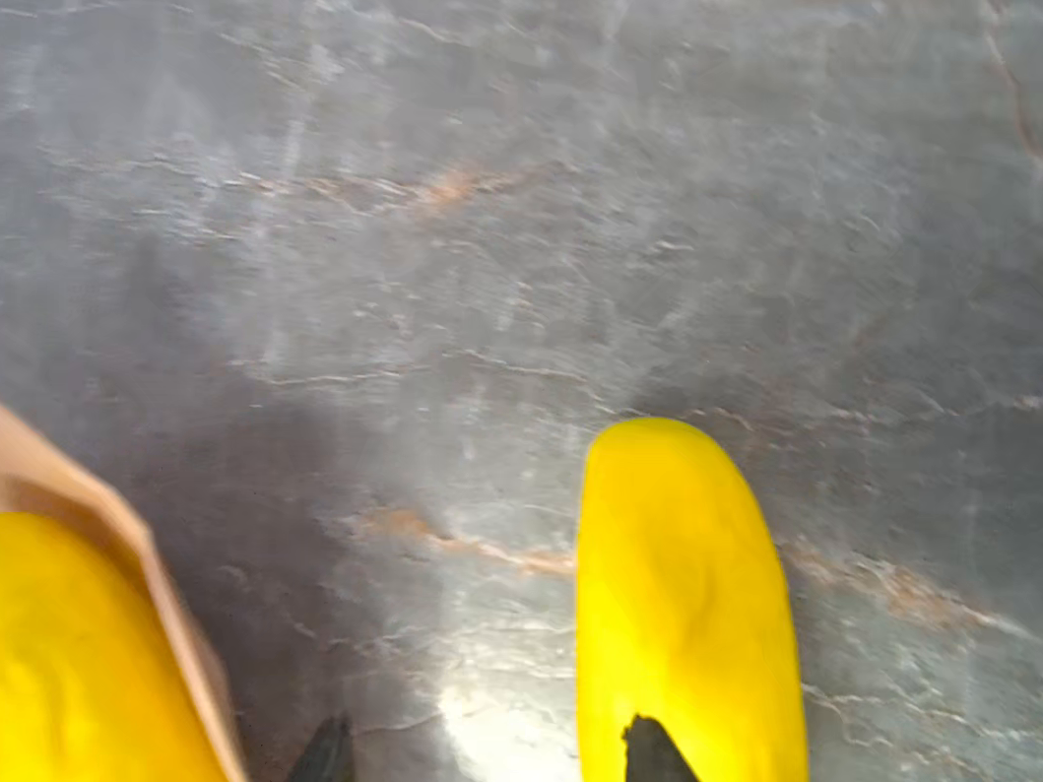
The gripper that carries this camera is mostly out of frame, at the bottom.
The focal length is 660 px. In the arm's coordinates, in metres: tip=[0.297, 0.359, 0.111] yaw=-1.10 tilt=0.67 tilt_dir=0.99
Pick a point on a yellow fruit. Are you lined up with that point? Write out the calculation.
Yellow fruit: at (684, 619)
Going straight down, the gripper lands at: (574, 647)
Offset right in the picture: about 0.024 m
Offset up in the picture: about 0.008 m
Picture right, in the arm's axes = (cos(yaw), sin(yaw)) = (cos(-1.10), sin(-1.10)) = (0.454, -0.891)
Picture up, in the arm's axes = (-sin(yaw), cos(yaw)) = (0.891, 0.454)
Move = offset right * picture right + offset up * picture up = 0.024 * (0.454, -0.891) + 0.008 * (0.891, 0.454) = (0.018, -0.018) m
Goal = tip + move = (0.297, 0.359) + (0.018, -0.018) = (0.315, 0.341) m
Length of the move = sqrt(0.018^2 + (-0.018)^2) = 0.025 m
Lined up (within 0.02 m)? 0.025 >= 0.02, so no
